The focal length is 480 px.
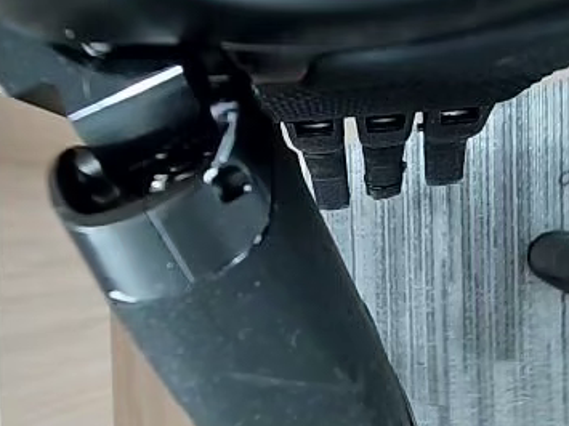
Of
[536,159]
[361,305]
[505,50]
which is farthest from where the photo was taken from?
[536,159]

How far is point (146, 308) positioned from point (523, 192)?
592 mm

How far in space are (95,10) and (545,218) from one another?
1.976 ft

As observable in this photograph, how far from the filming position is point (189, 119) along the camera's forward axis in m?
0.065

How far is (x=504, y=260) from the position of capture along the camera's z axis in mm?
578

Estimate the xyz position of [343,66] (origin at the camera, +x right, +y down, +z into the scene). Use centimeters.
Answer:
(0.8, -1.9, 6.3)

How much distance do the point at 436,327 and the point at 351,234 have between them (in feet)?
0.560

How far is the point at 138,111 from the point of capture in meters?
0.065

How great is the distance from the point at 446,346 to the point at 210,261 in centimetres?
61.8

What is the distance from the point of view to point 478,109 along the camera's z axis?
0.300 feet

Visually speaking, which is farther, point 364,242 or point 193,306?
point 364,242

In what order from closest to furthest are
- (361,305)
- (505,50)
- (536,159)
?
1. (505,50)
2. (361,305)
3. (536,159)

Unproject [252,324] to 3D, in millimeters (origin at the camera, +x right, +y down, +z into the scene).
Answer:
(-4, 15, 65)

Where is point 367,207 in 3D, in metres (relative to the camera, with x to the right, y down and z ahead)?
(0.116, -0.008, 0.666)

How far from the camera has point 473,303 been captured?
59.5 cm

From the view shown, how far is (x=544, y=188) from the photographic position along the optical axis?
21.99 inches

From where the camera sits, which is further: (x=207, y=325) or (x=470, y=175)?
(x=470, y=175)

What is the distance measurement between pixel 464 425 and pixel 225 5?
0.669 m

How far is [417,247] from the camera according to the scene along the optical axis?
2.069 ft

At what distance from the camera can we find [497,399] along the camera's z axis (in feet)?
1.905

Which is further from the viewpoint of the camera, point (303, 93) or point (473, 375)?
point (473, 375)

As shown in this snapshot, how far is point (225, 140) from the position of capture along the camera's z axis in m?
0.063

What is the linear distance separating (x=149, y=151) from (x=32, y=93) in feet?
0.056
